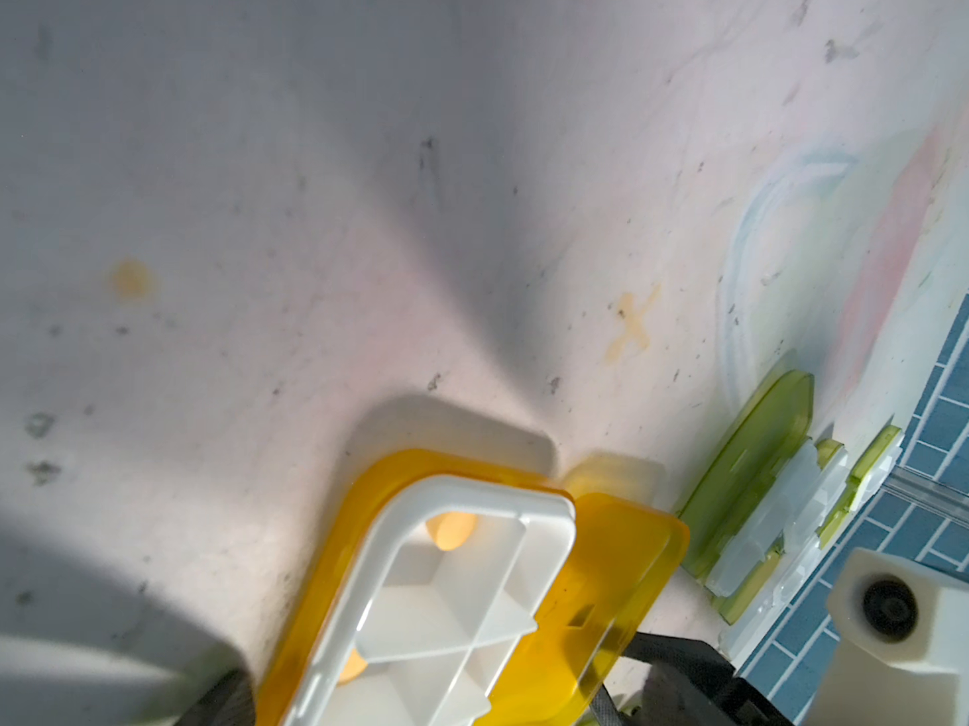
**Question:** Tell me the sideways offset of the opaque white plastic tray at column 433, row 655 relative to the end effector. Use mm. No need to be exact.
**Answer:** left 3

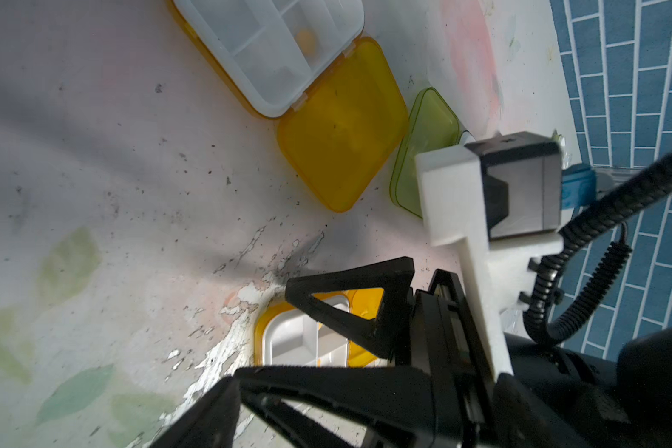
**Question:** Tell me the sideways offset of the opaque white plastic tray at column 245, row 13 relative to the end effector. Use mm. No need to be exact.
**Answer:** left 60

